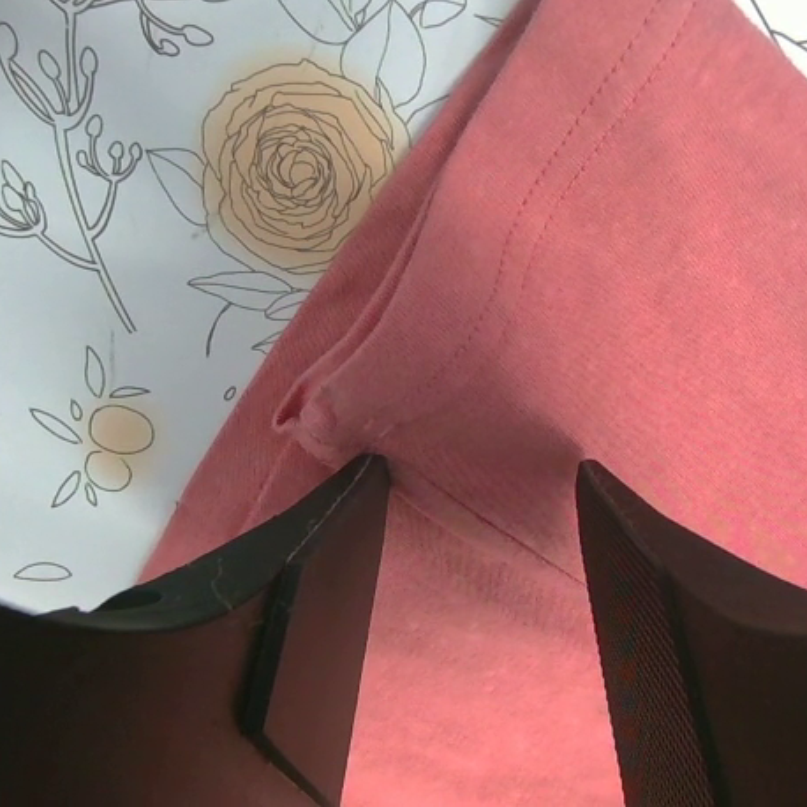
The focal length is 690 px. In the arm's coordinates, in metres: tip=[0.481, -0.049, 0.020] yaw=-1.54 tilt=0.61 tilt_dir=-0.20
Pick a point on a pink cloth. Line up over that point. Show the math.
Pink cloth: pixel (642, 261)
Where the gripper would land: (474, 474)
Offset right in the image: about 0.033 m
Offset up in the image: about 0.045 m
Image right, in the arm's axes = (cos(yaw), sin(yaw)) = (cos(-1.54), sin(-1.54)) = (0.031, -1.000)
Image up, in the arm's axes = (-sin(yaw), cos(yaw)) = (1.000, 0.031)
Move = offset right * image right + offset up * image up = 0.033 * (0.031, -1.000) + 0.045 * (1.000, 0.031) = (0.046, -0.032) m
New position = tip + move = (0.481, -0.049) + (0.046, -0.032) = (0.527, -0.081) m
Distance to move = sqrt(0.046^2 + (-0.032)^2) = 0.056 m
Already lined up (within 0.02 m)? 0.056 >= 0.02, so no
